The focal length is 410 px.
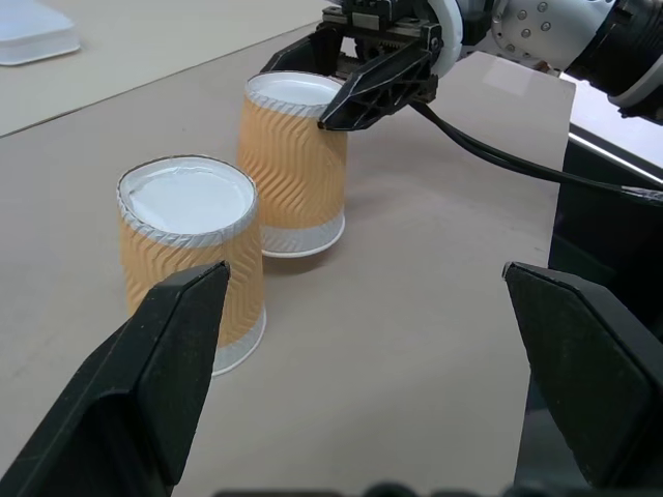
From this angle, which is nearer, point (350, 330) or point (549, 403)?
point (549, 403)

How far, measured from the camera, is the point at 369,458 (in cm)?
17.5

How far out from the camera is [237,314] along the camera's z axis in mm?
177

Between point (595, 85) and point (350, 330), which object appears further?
point (595, 85)

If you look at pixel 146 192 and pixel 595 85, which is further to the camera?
pixel 595 85

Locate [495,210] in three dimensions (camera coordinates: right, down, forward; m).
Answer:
(0.129, -0.030, 0.323)

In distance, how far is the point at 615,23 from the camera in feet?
0.813

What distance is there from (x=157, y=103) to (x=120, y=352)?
34.0cm

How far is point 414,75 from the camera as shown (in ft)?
0.690

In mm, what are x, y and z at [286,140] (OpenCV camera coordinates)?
(-21, -51, 195)

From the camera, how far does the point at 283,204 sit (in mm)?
213

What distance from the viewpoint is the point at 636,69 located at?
10.10 inches

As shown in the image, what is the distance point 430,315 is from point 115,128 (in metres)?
0.270

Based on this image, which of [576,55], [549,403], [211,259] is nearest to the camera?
[549,403]

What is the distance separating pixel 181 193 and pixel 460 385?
0.162m

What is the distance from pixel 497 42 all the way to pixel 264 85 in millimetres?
177

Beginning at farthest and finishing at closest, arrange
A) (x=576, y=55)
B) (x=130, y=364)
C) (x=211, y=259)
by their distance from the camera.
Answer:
(x=576, y=55)
(x=211, y=259)
(x=130, y=364)

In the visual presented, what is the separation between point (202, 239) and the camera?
144mm

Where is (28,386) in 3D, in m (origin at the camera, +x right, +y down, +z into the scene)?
(-0.130, 0.059, 0.174)

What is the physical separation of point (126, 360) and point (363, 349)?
6.45 inches

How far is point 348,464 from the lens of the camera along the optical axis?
0.172 m

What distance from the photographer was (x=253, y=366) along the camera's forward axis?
0.198m

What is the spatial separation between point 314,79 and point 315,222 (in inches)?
2.91
